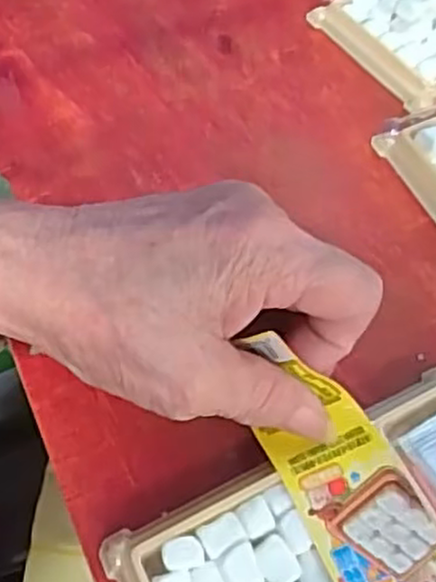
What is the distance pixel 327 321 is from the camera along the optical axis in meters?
0.230

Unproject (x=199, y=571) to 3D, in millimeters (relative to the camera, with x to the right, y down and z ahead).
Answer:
(-6, 84, 228)

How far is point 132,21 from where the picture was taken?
13.64 inches

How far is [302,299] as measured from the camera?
218mm

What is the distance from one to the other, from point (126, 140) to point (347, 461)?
161mm

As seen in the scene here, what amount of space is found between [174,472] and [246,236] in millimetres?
90

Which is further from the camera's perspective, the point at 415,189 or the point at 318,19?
the point at 318,19

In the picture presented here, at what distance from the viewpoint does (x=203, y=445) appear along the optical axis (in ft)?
0.835

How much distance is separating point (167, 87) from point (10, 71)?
0.075 metres

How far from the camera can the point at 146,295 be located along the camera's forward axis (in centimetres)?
20.0

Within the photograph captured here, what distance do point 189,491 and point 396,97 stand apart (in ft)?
0.669

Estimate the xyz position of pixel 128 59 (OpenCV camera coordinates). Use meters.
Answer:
(-0.043, -0.112, 0.334)

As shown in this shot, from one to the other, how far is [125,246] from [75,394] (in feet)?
0.249

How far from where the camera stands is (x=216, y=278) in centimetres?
20.3

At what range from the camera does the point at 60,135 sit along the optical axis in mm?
306

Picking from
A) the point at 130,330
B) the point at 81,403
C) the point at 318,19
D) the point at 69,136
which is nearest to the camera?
the point at 130,330

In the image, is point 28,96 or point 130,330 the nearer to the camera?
point 130,330

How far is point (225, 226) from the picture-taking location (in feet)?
0.679

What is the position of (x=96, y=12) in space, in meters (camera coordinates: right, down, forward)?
(-0.061, -0.141, 0.343)

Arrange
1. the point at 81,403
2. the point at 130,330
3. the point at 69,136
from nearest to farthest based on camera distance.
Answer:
the point at 130,330
the point at 81,403
the point at 69,136

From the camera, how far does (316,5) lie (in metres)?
0.358

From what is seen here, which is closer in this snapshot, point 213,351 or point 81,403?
point 213,351

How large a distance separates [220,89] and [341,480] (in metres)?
0.183
